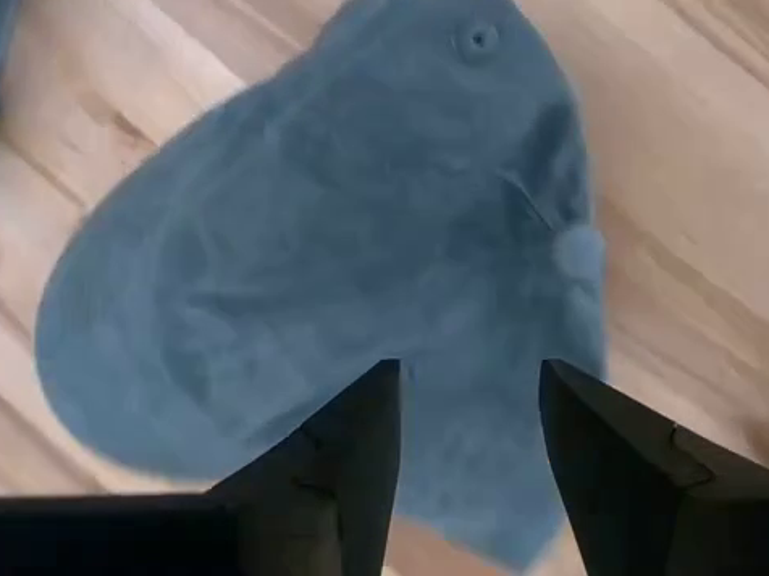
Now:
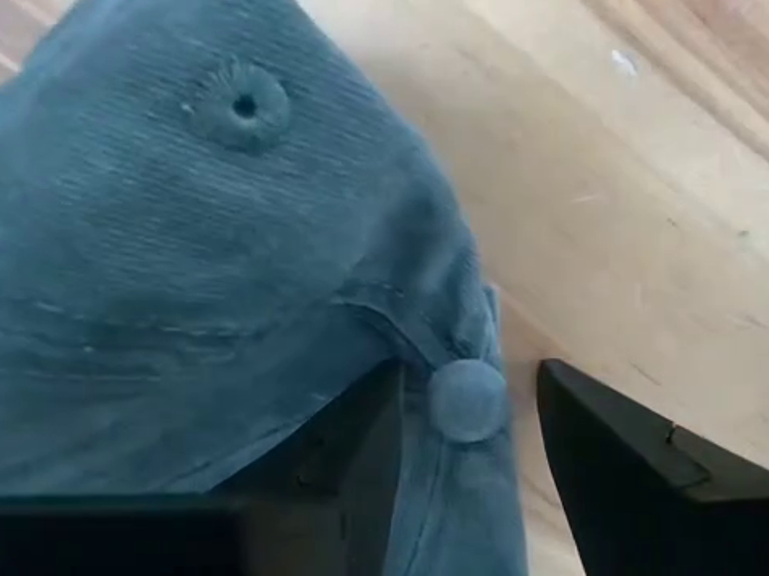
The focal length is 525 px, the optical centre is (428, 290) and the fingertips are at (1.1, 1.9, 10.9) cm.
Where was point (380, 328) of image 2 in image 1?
[521, 204]
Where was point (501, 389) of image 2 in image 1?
[604, 251]
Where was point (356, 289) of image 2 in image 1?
[512, 167]
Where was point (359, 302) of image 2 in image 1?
[511, 179]
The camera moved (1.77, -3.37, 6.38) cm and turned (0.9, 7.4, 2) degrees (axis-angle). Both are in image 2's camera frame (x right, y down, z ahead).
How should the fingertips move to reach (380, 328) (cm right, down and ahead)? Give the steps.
In image 1: (521, 204)
Lens distortion: small
Corrected for the turn = (521, 204) rotated by (-0.9, -7.4, -2) degrees = (449, 212)
Shift in y = 212 - 328 = -116 px
Pixels from centre = 212 - 290 = -78 px
Depth = (focal length * move down - pixels from centre * move ahead) / shift = (525 * (-3.37) - (-78) * 6.38) / (-116) = (-1769.25 - (-497.64)) / (-116) = -1271.61 / (-116) = 11.0 cm
Right of the camera = (x - centre x) * depth / focal length = (380 - 428) * 11.0 / 525 = -1.0 cm
Down from the camera = (y - centre y) * depth / focal length = (328 - 290) * 11.0 / 525 = 0.8 cm
From the fingertips = (right, down, depth) - fingertips = (-1.0, 0.8, 11.0) - (1.1, 1.9, 10.9) = (-2.1, -1.1, 0.1) cm
Would the fingertips close on that exact spot? maybe
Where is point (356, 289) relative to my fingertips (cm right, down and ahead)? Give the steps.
In image 1: (512, 167)
Lens distortion: small
Corrected for the turn = (512, 167) rotated by (-0.9, -7.4, -2) degrees = (439, 175)
Shift in y = 175 - 289 = -114 px
Pixels from centre = 175 - 290 = -115 px
Depth = (focal length * move down - pixels from centre * move ahead) / shift = (525 * (-3.37) - (-115) * 6.38) / (-114) = (-1769.25 - (-733.7)) / (-114) = -1035.55 / (-114) = 9.1 cm
Right of the camera = (x - centre x) * depth / focal length = (356 - 428) * 9.1 / 525 = -1.2 cm
Down from the camera = (y - centre y) * depth / focal length = (289 - 290) * 9.1 / 525 = 0.0 cm
From the fingertips = (right, down, depth) - fingertips = (-1.2, 0.0, 9.1) - (1.1, 1.9, 10.9) = (-2.3, -1.9, -1.8) cm
Would the fingertips close on that exact spot? no
